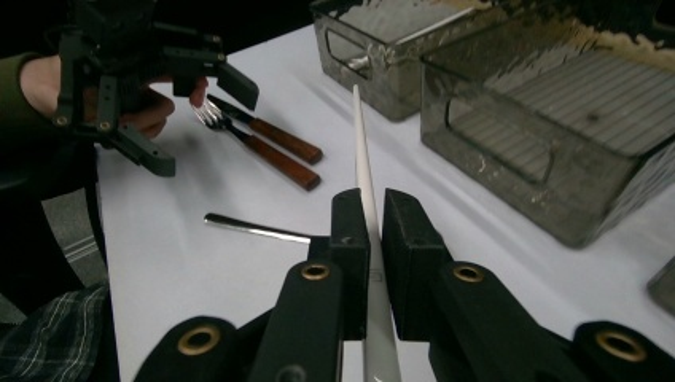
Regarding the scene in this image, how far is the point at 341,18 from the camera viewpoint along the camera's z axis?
1.312ft

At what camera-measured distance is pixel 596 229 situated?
0.199 m

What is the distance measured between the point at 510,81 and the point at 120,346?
1.252 ft

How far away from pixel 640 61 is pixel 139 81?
18.33 inches

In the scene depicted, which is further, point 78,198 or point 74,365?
point 78,198

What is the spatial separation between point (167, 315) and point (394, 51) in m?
0.253

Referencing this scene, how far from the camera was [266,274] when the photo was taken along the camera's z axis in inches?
9.20

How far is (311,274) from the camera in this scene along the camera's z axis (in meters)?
0.067

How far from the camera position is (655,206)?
0.223m

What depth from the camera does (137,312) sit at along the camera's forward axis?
22.9 centimetres

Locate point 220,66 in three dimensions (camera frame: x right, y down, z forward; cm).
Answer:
(-9.6, -10.3, 28.5)

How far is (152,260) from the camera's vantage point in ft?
0.850

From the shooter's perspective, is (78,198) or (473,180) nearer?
(473,180)

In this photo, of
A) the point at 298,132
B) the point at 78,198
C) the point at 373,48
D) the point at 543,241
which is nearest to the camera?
the point at 543,241

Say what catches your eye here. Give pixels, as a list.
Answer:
- white chopstick (362, 150)

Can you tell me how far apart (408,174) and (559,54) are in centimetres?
22.0

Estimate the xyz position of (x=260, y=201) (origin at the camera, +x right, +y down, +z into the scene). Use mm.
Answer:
(-63, 9, 284)

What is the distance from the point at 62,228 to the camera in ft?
4.274
